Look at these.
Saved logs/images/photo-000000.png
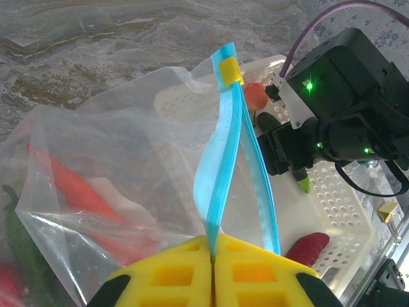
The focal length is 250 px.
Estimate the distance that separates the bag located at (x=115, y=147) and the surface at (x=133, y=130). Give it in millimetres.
32 mm

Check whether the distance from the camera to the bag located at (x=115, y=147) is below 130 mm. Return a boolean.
false

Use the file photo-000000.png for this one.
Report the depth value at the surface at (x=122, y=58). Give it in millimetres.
353 mm

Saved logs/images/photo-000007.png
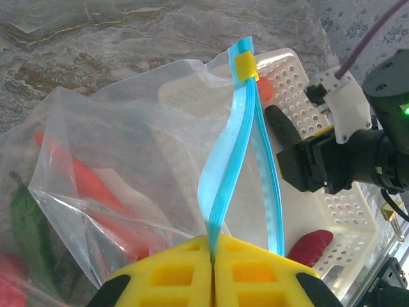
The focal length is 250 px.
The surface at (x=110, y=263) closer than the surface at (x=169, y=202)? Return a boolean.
true

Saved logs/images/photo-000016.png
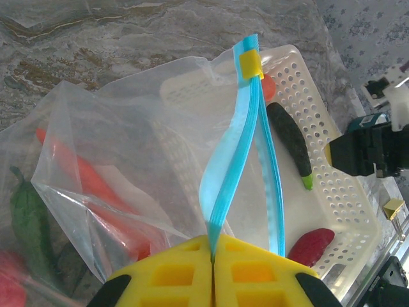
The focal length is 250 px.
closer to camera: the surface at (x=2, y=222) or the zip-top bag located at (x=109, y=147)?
the surface at (x=2, y=222)

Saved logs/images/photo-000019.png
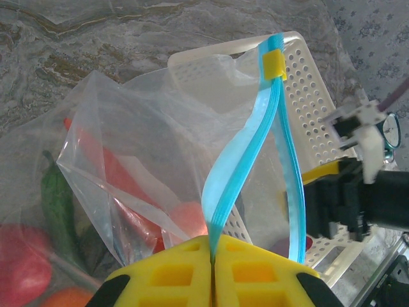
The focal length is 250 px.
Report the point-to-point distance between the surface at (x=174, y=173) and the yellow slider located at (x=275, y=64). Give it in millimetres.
243 mm

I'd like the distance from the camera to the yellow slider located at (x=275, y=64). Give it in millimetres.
108 mm

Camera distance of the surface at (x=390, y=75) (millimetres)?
627 mm

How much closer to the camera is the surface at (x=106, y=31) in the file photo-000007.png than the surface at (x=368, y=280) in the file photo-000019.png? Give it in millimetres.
148 mm

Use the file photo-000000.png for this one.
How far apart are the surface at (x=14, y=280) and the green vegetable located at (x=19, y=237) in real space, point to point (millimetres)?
39 mm

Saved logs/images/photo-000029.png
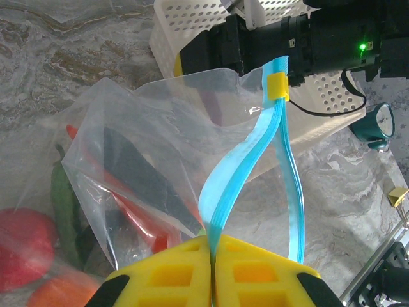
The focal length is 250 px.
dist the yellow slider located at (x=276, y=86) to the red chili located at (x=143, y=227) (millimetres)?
236 mm

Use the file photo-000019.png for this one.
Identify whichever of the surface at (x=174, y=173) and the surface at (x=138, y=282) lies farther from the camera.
the surface at (x=174, y=173)

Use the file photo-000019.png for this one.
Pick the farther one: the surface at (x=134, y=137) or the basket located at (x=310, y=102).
the basket located at (x=310, y=102)

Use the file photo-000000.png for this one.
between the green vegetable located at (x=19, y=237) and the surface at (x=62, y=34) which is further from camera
the surface at (x=62, y=34)

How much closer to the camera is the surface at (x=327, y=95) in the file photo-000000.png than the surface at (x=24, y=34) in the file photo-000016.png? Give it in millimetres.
55 mm

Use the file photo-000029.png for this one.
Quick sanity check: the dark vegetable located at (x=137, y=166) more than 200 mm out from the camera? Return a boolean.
true

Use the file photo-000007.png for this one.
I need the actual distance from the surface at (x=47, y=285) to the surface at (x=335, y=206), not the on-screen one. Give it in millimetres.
433 mm

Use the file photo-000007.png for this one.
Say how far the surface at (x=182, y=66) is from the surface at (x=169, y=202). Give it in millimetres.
203 mm

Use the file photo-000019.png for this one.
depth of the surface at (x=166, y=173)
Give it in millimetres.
325 mm

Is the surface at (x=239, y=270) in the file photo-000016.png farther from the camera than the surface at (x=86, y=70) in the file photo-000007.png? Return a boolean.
false

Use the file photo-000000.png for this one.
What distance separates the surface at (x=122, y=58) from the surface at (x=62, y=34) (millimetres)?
77 mm

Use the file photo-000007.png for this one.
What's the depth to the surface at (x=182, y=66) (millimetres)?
380 mm

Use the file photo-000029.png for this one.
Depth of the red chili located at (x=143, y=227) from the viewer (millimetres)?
293 mm

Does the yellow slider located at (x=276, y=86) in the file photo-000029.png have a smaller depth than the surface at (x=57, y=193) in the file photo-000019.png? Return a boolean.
true

